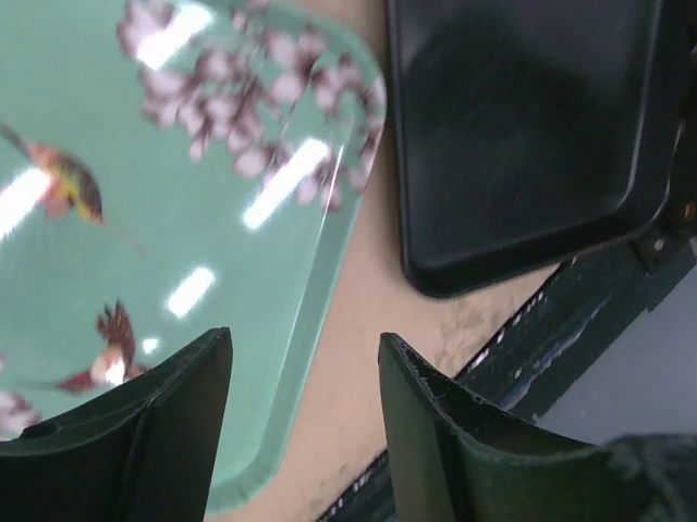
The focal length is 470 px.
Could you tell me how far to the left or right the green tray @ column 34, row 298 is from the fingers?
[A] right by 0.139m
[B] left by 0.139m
B
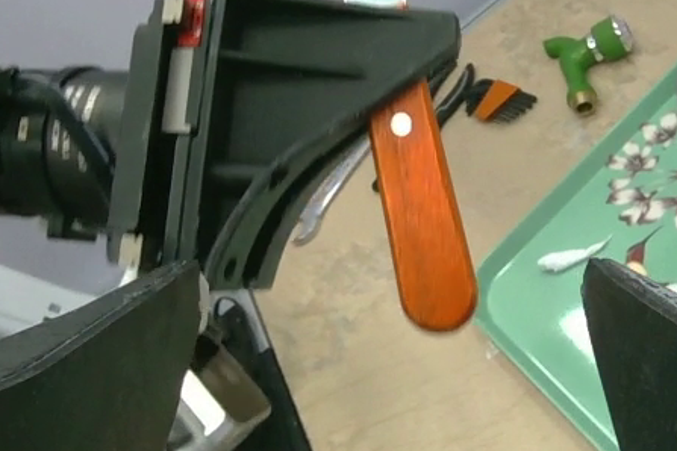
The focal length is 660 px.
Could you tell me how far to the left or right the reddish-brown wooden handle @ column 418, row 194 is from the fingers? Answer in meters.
right by 0.009m
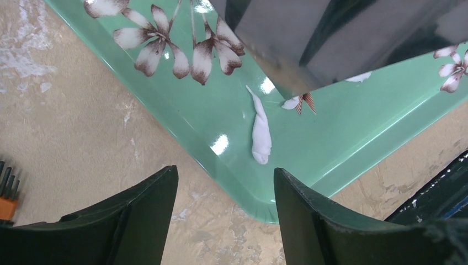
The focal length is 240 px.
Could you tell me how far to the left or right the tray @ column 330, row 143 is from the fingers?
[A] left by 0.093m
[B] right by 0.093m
B
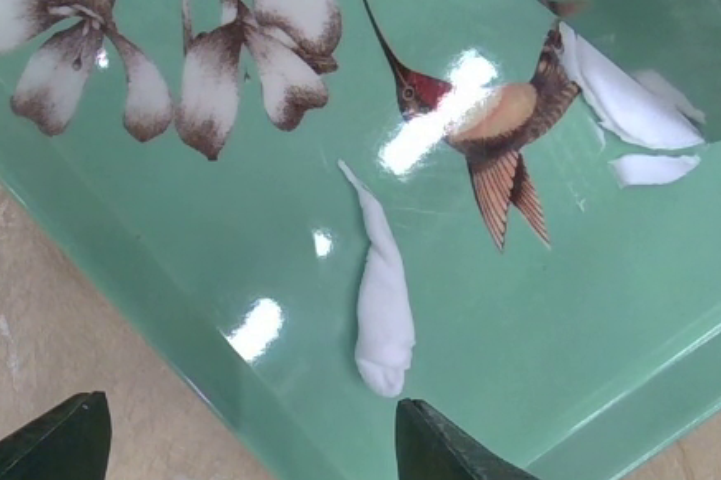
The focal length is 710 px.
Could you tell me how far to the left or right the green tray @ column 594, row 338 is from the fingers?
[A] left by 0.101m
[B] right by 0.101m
B
